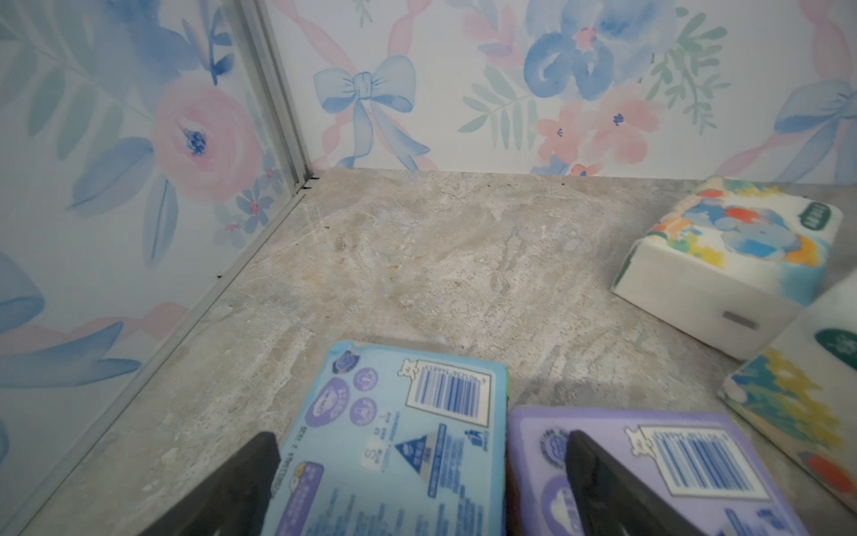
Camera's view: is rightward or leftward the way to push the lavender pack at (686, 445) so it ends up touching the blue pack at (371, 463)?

leftward

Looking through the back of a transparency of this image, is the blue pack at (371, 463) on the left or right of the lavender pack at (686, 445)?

right

